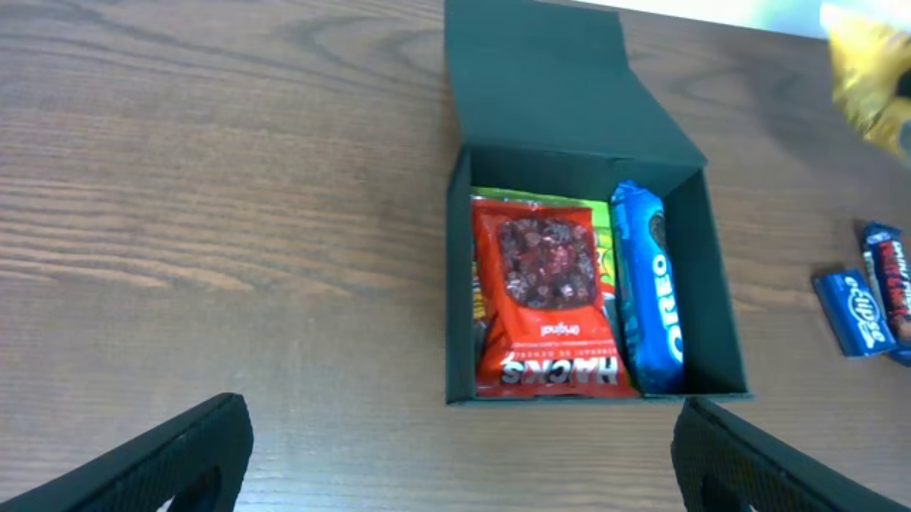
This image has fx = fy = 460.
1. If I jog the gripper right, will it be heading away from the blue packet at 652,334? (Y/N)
N
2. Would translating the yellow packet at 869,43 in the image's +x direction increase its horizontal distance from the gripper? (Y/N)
Y
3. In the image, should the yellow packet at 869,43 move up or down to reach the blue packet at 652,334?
Down
